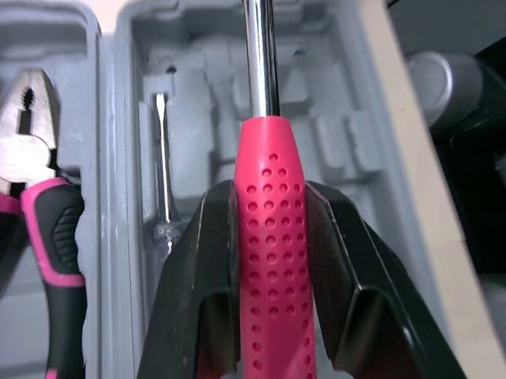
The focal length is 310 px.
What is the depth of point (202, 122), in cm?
14.5
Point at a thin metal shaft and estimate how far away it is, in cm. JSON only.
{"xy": [261, 39], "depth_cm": 9.8}
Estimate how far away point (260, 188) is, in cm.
8.5
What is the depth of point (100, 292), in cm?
12.7
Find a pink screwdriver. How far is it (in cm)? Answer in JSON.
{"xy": [277, 292], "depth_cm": 8.2}
